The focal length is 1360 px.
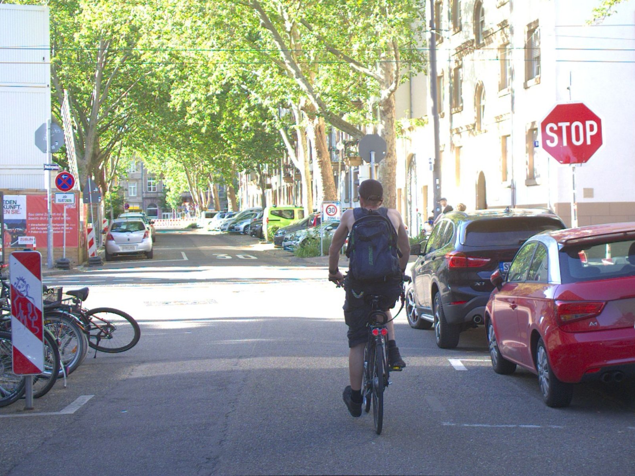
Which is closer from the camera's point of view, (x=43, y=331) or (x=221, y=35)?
(x=43, y=331)

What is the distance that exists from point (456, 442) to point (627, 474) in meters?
1.40

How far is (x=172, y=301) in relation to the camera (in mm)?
25286

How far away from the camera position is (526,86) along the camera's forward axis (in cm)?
4566

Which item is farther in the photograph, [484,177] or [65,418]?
[484,177]

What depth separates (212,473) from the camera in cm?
801

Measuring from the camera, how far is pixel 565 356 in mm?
10688

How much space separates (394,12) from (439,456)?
30.9m

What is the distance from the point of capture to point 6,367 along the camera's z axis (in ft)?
37.6

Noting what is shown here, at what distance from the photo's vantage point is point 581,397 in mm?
10894

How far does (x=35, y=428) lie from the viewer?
34.3 ft

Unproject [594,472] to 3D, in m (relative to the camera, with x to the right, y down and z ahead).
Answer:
(1.68, 1.42, 8.27)

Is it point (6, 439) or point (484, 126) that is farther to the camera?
point (484, 126)

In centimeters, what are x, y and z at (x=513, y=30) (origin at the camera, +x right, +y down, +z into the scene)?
(684, -717, 4732)

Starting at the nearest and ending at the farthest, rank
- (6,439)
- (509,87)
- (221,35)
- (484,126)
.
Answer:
(6,439) < (221,35) < (509,87) < (484,126)

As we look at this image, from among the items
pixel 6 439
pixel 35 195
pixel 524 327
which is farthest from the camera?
pixel 35 195

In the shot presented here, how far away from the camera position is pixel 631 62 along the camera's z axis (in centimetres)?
4133

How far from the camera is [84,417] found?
10.7 metres

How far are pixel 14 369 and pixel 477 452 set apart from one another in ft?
14.0

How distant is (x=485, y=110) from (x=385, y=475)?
44.4 metres

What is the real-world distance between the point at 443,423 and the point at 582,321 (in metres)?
1.45

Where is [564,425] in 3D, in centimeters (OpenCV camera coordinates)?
(187, 141, 1026)

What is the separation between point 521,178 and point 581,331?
37438 millimetres
